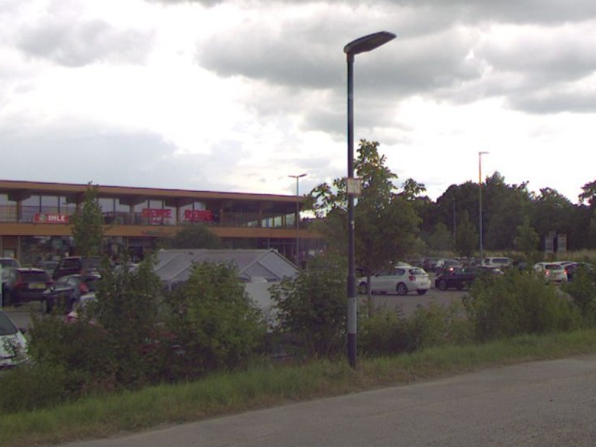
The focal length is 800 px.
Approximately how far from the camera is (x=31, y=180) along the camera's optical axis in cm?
7216

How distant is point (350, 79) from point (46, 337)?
5.45 meters

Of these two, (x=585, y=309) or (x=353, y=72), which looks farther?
(x=585, y=309)

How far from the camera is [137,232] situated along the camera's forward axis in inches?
2834

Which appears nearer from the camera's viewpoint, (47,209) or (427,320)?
(427,320)

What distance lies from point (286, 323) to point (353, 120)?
468 cm

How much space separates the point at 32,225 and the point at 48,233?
1.54 meters

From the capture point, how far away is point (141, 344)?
13.3 meters

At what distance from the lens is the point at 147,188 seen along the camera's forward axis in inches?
3131

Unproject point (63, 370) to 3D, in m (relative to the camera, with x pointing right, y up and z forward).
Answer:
(-3.29, -1.98, 11.25)

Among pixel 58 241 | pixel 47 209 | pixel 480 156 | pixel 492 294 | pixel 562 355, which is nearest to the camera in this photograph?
pixel 562 355

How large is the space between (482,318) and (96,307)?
7960mm

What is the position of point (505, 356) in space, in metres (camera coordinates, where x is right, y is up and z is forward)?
(2.86, -1.76, 10.89)

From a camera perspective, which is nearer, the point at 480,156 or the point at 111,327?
the point at 111,327

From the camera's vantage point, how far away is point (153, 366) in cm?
1296

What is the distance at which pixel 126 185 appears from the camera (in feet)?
257

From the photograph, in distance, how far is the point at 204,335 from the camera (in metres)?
11.7

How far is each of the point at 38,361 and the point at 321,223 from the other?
7.88 metres

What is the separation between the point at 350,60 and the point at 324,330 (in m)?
5.16

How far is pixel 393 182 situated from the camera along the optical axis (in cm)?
1665

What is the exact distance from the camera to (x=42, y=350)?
36.3 ft

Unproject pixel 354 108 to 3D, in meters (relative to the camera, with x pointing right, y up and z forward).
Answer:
(0.71, 1.39, 10.05)

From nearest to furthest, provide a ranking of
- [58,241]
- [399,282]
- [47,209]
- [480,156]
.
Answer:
[399,282], [480,156], [58,241], [47,209]
